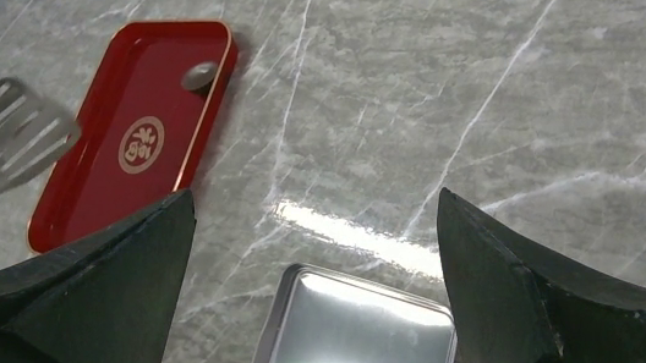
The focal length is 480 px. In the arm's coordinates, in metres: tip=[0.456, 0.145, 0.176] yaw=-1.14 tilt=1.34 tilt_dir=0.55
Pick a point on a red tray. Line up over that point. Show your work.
Red tray: at (137, 152)
Spot straight below the gripper: (446, 280)
Offset right in the image ≈ -0.268 m
Offset up in the image ≈ 0.131 m
Image right, in the arm's axes = (cos(yaw), sin(yaw)) = (cos(-1.14), sin(-1.14)) = (0.418, -0.909)
Image up, in the arm's axes = (-sin(yaw), cos(yaw)) = (0.909, 0.418)
Move = offset right × image right + offset up × image up = -0.268 × (0.418, -0.909) + 0.131 × (0.909, 0.418) = (0.007, 0.298) m
Target = tip + move = (0.456, 0.145) + (0.007, 0.298) = (0.463, 0.443) m
Distance to move = √(0.007² + 0.298²) = 0.298 m
Lined up to begin with (within 0.02 m)? 0.298 ≥ 0.02, so no
